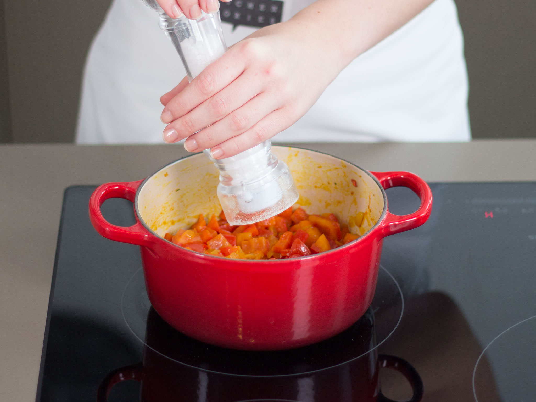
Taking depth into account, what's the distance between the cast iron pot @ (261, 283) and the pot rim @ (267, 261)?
2.0 cm.

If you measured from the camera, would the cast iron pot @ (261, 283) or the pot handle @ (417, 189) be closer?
The cast iron pot.

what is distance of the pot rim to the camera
56.2 cm.

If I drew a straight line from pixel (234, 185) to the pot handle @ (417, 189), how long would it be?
15.0 cm.

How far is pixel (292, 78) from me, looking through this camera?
66.9 cm.

